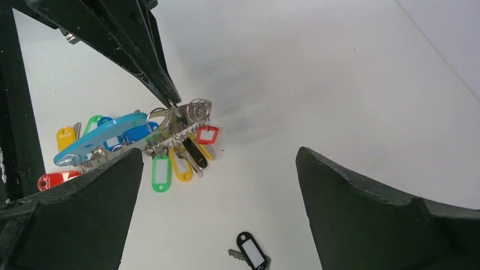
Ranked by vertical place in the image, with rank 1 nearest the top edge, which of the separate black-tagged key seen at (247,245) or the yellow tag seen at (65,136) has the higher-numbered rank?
the separate black-tagged key
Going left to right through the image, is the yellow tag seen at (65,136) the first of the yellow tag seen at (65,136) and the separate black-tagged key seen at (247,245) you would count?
yes
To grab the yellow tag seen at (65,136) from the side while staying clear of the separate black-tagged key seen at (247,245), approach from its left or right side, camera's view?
left
